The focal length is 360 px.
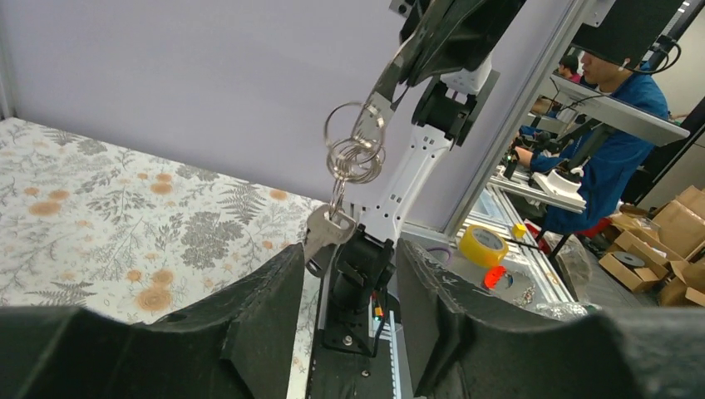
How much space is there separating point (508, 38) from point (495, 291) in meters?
0.502

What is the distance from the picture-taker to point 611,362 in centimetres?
3.0

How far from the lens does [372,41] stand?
2.242 feet

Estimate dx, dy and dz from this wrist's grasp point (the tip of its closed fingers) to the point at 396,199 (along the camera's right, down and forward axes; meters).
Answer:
(0.064, -0.025, 0.380)

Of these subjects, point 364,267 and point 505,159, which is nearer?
point 364,267

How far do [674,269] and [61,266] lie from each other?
3.585 metres

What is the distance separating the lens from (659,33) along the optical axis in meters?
0.704

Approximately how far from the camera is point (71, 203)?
1.980 ft

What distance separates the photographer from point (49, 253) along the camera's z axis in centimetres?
51.3

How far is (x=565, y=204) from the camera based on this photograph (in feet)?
4.217

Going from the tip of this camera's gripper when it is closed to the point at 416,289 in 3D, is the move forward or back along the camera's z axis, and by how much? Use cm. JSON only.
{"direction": "back", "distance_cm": 5.6}

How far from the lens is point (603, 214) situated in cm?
147.5

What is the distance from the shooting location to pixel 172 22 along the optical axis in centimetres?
67.0

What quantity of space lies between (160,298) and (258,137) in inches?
15.87

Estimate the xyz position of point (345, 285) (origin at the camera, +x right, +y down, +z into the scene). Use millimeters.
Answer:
(-14, 128, 558)

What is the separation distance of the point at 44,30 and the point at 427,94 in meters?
0.738

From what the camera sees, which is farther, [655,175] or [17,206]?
[655,175]

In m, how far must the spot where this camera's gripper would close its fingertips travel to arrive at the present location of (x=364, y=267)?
0.375

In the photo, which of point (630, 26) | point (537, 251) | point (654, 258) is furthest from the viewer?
point (654, 258)

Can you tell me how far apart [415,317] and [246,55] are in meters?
0.727

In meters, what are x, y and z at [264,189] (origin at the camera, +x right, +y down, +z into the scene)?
(-0.203, -0.030, 0.813)

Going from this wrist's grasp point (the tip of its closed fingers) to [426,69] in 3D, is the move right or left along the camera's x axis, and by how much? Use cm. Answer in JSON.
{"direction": "right", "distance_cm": 4.3}

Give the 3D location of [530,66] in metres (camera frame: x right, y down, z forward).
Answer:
(0.345, -0.268, 0.694)

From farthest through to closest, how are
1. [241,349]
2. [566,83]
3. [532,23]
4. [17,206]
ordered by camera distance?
[566,83] > [532,23] > [17,206] > [241,349]

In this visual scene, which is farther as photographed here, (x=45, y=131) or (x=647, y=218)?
(x=647, y=218)

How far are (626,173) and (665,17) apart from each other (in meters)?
0.832

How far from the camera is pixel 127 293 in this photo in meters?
0.499
